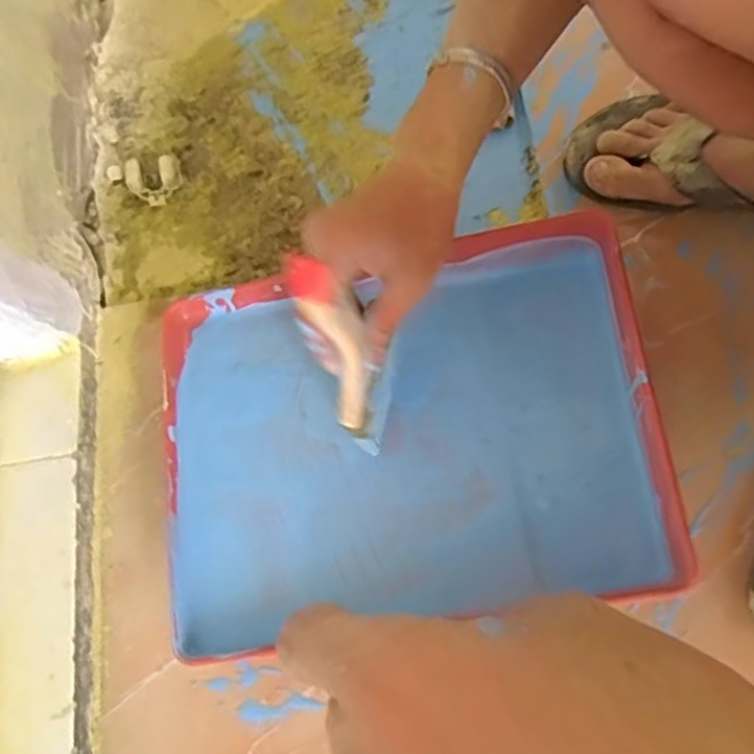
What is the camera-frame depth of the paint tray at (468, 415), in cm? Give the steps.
Opposite edges: (169, 470), (655, 398)
Real size across the view ≈ 35.9 cm
Apparent size = √((655 − 169)² + (470 − 398)²) = 491 px
Focal length ≈ 670 px
Depth = focal length × real size ÷ apparent size = 670 × 35.9 ÷ 491 = 49.0 cm
